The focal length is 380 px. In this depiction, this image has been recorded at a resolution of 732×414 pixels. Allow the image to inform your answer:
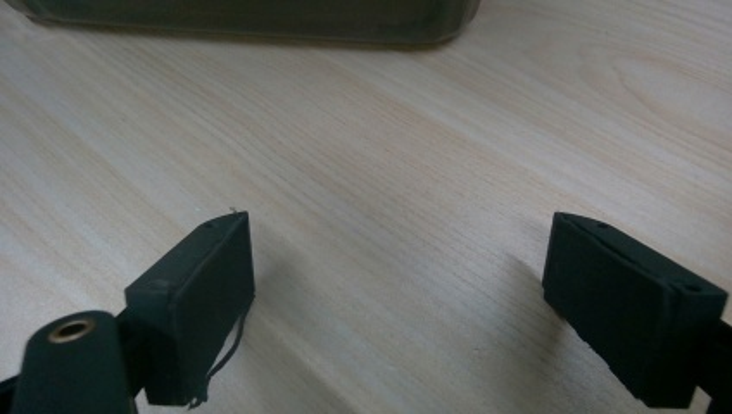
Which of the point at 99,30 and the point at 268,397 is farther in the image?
the point at 99,30

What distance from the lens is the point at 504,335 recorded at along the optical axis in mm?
96

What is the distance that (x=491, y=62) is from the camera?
0.14 metres

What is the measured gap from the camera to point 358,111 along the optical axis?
0.438 ft

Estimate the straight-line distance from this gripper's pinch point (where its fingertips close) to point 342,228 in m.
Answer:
0.02

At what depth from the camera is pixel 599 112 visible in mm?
133

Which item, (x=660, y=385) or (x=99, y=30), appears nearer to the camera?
(x=660, y=385)

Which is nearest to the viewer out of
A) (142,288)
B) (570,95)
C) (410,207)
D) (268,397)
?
(142,288)

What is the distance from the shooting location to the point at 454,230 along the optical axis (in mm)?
110

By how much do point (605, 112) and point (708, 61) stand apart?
2.19 inches

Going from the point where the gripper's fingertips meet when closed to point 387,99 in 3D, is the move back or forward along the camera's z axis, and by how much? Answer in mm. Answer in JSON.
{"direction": "forward", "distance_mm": 24}

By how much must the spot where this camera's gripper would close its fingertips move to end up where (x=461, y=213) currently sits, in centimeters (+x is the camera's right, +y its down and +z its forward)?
(2.0, -0.5, 0.1)

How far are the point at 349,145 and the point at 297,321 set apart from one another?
0.06 m

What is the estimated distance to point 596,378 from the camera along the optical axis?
91 mm

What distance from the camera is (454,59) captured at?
147 mm

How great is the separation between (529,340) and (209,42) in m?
0.16

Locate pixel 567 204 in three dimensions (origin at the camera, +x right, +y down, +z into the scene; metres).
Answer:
(0.062, -0.001, 0.114)

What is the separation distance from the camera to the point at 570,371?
92 mm

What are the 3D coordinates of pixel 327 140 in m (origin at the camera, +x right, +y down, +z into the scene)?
(-0.013, -0.022, 0.127)

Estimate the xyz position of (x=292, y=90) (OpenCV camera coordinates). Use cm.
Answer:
(-2.7, -4.3, 13.9)

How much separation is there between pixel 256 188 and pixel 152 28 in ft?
0.32

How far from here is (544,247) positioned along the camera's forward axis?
0.353 feet

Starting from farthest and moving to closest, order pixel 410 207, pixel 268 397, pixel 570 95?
pixel 570 95
pixel 410 207
pixel 268 397

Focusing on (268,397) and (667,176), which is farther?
(667,176)

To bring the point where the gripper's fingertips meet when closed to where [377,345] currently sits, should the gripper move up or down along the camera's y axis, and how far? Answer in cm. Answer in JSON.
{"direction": "down", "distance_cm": 2.9}

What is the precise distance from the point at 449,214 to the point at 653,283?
58mm

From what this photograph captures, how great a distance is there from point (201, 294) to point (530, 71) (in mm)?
138
